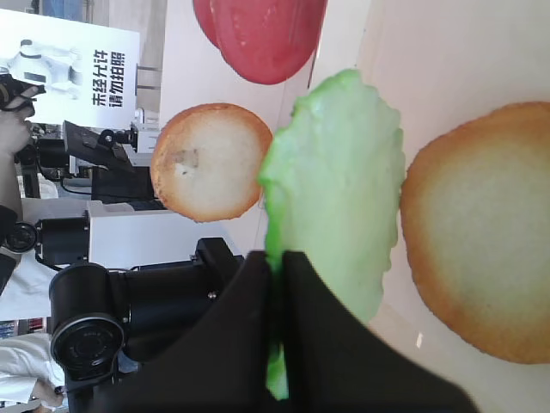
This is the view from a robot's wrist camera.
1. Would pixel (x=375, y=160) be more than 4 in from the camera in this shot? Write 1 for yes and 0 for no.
1
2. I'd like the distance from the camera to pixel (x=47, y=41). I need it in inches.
Depth: 96.1 in.
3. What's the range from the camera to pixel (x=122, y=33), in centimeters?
Somewhere near 261.9 cm.
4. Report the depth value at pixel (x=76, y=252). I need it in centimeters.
The camera is 92.1 cm from pixel (x=76, y=252).
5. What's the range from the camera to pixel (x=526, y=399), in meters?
About 0.168 m.
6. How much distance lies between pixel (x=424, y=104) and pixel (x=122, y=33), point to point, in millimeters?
Best guess: 2784 mm.
